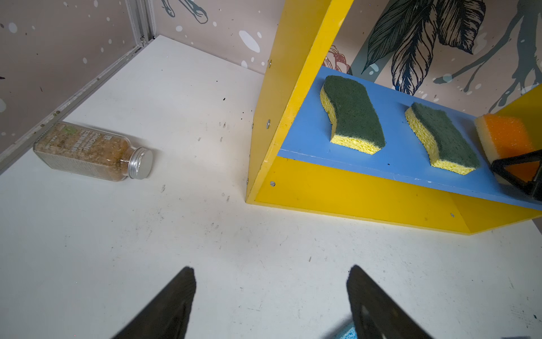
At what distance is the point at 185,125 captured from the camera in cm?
36.8

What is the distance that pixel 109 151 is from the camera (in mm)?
250

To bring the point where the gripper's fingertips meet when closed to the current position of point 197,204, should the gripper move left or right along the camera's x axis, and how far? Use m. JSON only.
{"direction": "left", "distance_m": 0.111}

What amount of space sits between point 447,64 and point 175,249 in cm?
71.9

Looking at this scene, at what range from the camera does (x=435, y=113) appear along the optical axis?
318 mm

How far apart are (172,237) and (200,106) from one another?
252mm

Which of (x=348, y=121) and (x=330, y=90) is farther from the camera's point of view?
(x=330, y=90)

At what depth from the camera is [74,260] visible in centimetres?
22.2

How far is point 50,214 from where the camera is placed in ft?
0.781

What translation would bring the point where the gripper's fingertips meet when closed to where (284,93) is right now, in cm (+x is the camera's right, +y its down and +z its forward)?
(1.4, -11.2, 8.2)

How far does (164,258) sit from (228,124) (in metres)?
0.252

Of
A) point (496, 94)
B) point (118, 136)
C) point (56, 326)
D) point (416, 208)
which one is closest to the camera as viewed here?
point (56, 326)

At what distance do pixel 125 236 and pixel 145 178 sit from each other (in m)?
0.083

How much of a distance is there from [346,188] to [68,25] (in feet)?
1.926

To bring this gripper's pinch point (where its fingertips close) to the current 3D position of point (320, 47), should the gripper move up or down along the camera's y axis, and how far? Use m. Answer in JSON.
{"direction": "up", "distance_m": 0.123}

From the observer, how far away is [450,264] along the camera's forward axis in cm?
37.4

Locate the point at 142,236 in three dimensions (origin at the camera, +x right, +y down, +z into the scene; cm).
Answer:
(-17.0, 8.9, 25.3)

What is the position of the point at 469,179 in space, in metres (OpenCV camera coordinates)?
(0.298, 0.020, 0.285)

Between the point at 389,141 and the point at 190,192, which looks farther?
the point at 190,192

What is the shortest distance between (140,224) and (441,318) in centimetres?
48.7

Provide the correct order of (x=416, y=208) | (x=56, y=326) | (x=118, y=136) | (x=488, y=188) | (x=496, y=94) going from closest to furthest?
(x=56, y=326) < (x=118, y=136) < (x=488, y=188) < (x=416, y=208) < (x=496, y=94)

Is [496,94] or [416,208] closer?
[416,208]

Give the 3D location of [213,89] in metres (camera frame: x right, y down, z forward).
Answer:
(-0.130, -0.165, 0.442)

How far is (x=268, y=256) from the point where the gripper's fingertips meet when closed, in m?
0.207

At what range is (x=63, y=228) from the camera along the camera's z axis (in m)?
0.235

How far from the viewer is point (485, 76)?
496mm

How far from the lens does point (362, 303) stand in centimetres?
8.0
